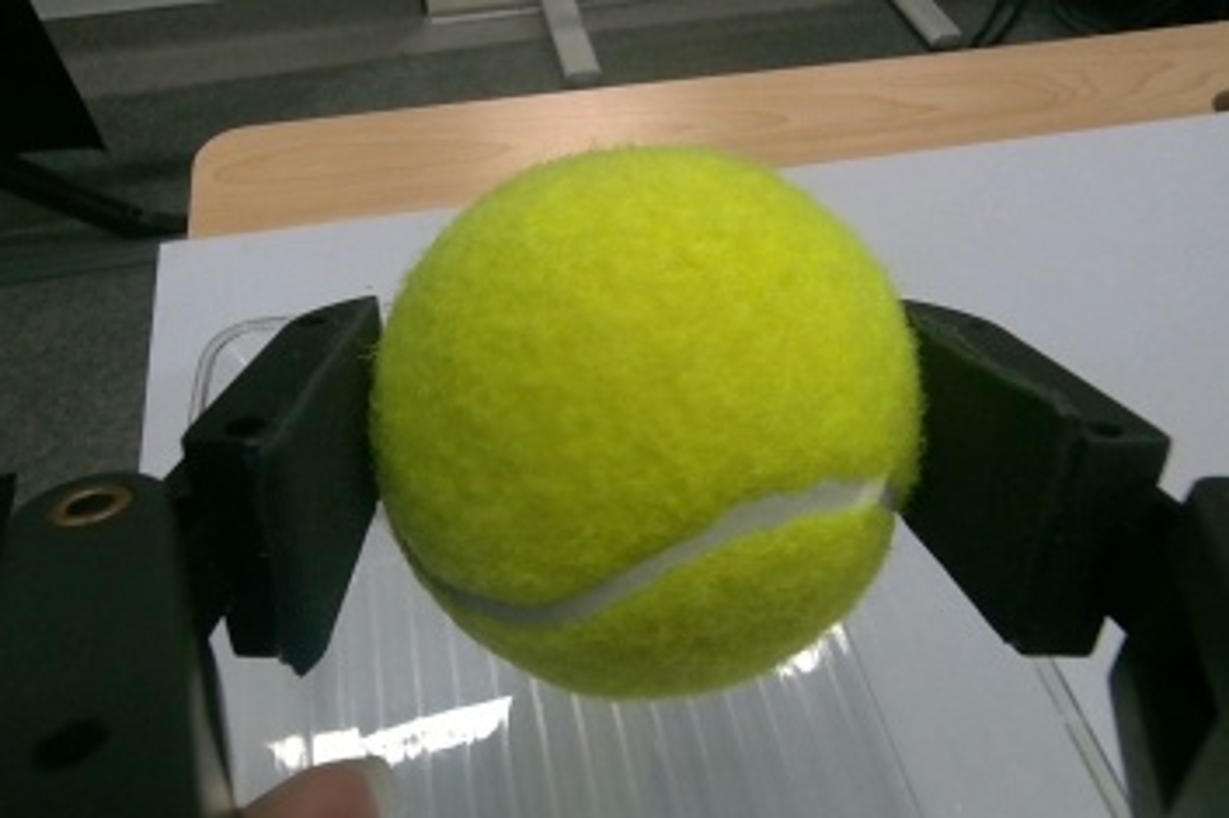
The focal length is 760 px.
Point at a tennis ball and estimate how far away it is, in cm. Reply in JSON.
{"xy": [642, 402], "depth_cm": 7.5}
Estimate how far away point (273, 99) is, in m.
1.443
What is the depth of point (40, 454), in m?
1.012
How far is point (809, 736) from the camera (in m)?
0.202
